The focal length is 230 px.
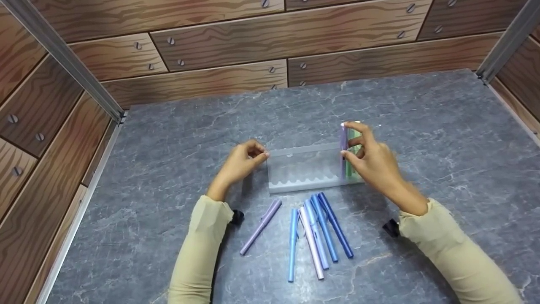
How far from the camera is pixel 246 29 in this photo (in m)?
0.590

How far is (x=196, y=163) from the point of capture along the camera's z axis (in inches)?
24.33

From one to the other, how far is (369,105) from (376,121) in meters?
0.058

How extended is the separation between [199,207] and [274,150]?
25.4 centimetres

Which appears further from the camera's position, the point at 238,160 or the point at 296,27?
the point at 296,27

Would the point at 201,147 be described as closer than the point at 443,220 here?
No

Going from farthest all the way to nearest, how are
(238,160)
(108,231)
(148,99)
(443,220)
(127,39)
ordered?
(148,99) → (127,39) → (108,231) → (238,160) → (443,220)

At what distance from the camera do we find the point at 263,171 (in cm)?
57.8

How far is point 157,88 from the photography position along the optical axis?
0.743 metres

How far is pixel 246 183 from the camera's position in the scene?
1.854 feet

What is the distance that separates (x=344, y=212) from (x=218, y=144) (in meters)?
0.369

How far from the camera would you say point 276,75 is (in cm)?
70.9

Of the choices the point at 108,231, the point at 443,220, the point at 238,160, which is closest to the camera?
the point at 443,220

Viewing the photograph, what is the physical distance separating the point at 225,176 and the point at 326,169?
251mm

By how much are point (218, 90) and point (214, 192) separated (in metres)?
0.419

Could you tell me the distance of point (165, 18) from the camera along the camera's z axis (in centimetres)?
56.6

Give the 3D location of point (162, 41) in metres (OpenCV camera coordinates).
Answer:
(-0.266, -0.283, 0.613)

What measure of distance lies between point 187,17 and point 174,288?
58.8cm

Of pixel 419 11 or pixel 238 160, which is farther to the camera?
pixel 419 11

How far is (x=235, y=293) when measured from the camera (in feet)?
1.432

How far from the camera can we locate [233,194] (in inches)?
21.77

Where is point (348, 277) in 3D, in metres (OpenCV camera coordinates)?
(0.161, 0.243, 0.427)

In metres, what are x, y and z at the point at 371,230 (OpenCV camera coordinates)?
(0.225, 0.171, 0.468)
